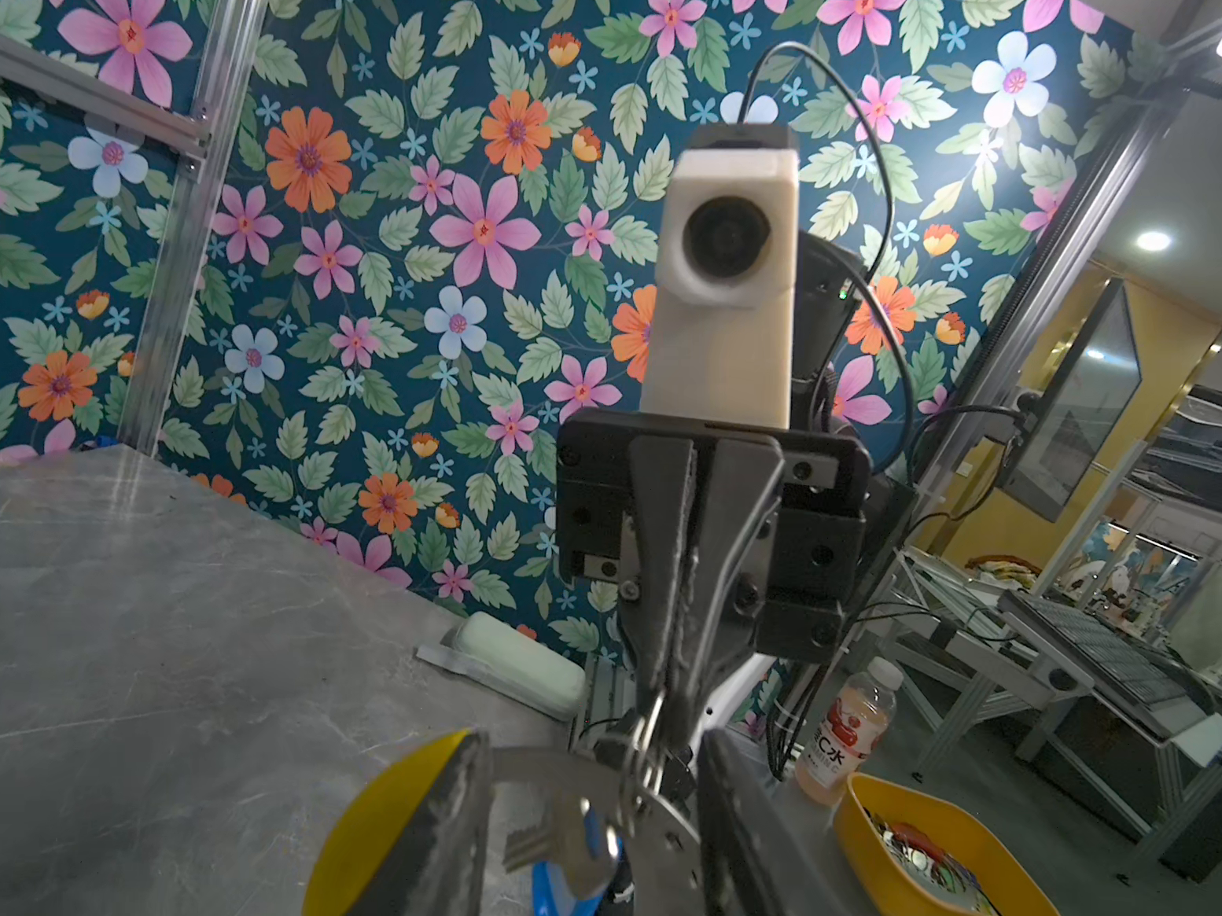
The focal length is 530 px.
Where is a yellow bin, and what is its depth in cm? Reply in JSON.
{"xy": [892, 802], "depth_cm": 70.5}
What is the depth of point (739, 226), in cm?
13.7
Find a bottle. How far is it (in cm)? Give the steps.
Pixel: (856, 720)
Edges: (809, 795), (892, 663)
Span in pixels = sqrt((892 - 809)**2 + (795 - 663)**2) = 156 px
Actual span ~ 20.2 cm
Distance = focal length * actual span / span in pixels = 530 * 20.2 / 156 = 68.6 cm
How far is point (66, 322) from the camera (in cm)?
62.8
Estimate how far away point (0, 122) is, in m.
0.496
